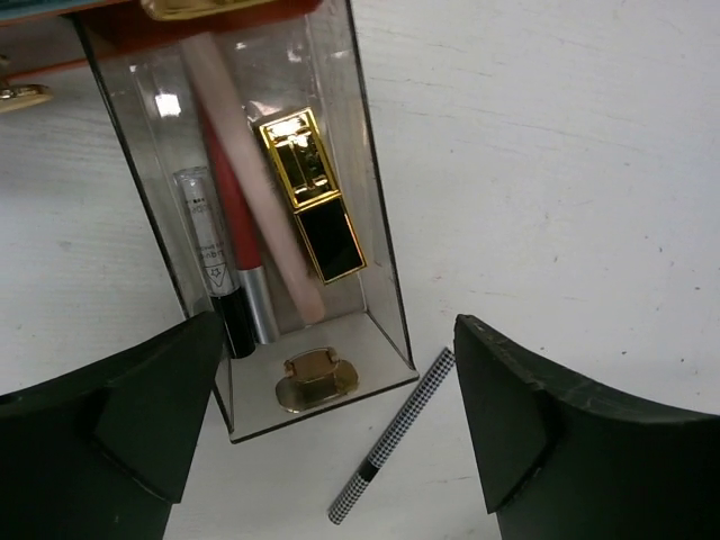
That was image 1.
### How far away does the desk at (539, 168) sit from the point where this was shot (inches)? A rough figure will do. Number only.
10

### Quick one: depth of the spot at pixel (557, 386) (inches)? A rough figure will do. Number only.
3

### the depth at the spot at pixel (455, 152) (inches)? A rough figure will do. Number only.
9

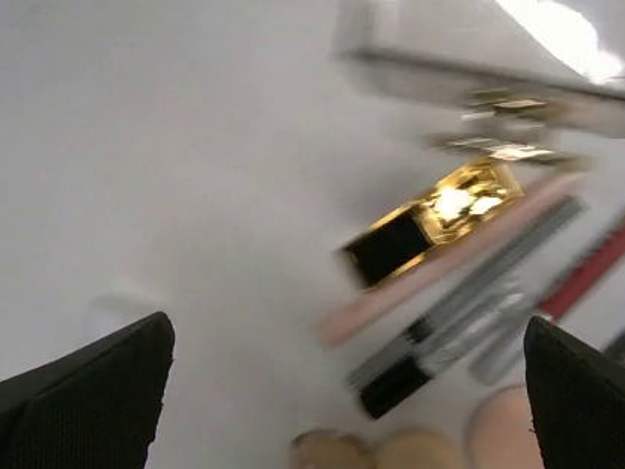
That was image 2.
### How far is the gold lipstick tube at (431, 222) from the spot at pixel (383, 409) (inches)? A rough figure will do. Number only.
3

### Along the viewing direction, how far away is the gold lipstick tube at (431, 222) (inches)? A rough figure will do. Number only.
9

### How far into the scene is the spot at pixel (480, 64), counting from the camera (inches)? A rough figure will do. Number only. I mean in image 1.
8

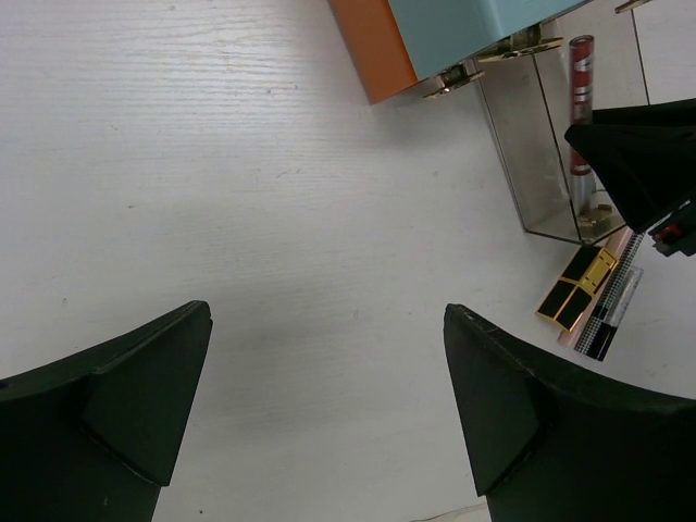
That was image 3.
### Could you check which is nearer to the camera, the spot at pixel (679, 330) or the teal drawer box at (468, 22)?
teal drawer box at (468, 22)

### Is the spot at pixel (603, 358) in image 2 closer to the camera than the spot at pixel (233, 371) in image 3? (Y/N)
Y.

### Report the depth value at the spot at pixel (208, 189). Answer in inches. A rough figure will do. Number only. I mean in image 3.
11

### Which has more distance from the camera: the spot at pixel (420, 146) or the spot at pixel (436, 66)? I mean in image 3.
spot at pixel (420, 146)

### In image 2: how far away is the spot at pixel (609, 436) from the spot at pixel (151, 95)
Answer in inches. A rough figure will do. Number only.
9

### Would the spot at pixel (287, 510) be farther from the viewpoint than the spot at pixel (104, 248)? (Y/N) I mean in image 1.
Y.

